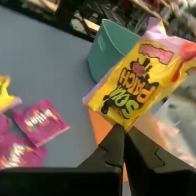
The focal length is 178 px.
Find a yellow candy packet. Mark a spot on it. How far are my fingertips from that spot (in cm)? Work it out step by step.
Where the fingertips would meet: pixel (125, 129), depth ≈ 10.9 cm
Yellow candy packet: pixel (150, 81), depth ≈ 10.4 cm
Forward = object depth − fingertip depth = 10.4 − 10.9 = -0.5 cm
Right of the fingertips ≈ 1.5 cm
Down from the fingertips ≈ -2.8 cm
Distance = √(forward² + right² + down²) = √((-0.5)² + 1.5² + (-2.8)²) = 3.2 cm
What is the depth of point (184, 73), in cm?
10.1
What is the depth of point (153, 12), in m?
3.329
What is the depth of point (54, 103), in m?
0.347
